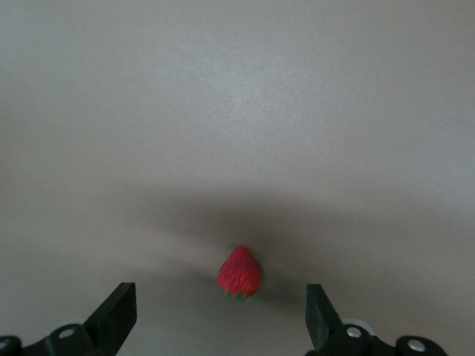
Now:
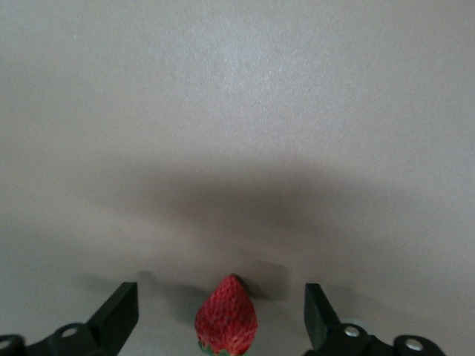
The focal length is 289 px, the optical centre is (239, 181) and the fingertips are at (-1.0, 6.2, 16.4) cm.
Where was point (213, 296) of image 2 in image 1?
[229, 259]
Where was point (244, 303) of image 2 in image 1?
[251, 262]
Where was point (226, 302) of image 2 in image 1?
[238, 262]
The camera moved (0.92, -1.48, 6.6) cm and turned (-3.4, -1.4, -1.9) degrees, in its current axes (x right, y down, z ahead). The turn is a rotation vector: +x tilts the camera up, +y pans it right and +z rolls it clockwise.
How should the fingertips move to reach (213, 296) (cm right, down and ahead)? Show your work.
Same point in image 1: (229, 259)
Lens distortion: small
With the camera's turn undone = (229, 259) rotated by (3.4, 1.4, 1.9) degrees = (234, 241)
Shift in y = 241 - 296 = -55 px
Pixels from centre = 241 - 181 = 60 px
Depth = (focal length * move down - pixels from centre * move ahead) / shift = (289 * (-1.48) - 60 * 6.6) / (-55) = (-427.72 - 396) / (-55) = -823.72 / (-55) = 15.0 cm
Right of the camera = (x - centre x) * depth / focal length = (213 - 239) * 15.0 / 289 = -1.3 cm
Down from the camera = (y - centre y) * depth / focal length = (296 - 181) * 15.0 / 289 = 6.0 cm
From the fingertips = (right, down, depth) - fingertips = (-1.3, 6.0, 15.0) - (-1.0, 6.2, 16.4) = (-0.3, -0.2, -1.4) cm
Between the fingers? yes
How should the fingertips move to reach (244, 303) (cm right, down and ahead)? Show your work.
Same point in image 1: (251, 262)
Lens distortion: small
With the camera's turn undone = (251, 262) rotated by (3.4, 1.4, 1.9) degrees = (255, 244)
Shift in y = 244 - 303 = -59 px
Pixels from centre = 244 - 181 = 63 px
Depth = (focal length * move down - pixels from centre * move ahead) / shift = (289 * (-1.48) - 63 * 6.6) / (-59) = (-427.72 - 415.8) / (-59) = -843.52 / (-59) = 14.3 cm
Right of the camera = (x - centre x) * depth / focal length = (244 - 239) * 14.3 / 289 = 0.2 cm
Down from the camera = (y - centre y) * depth / focal length = (303 - 181) * 14.3 / 289 = 6.0 cm
From the fingertips = (right, down, depth) - fingertips = (0.2, 6.0, 14.3) - (-1.0, 6.2, 16.4) = (1.2, -0.2, -2.1) cm
Between the fingers? yes
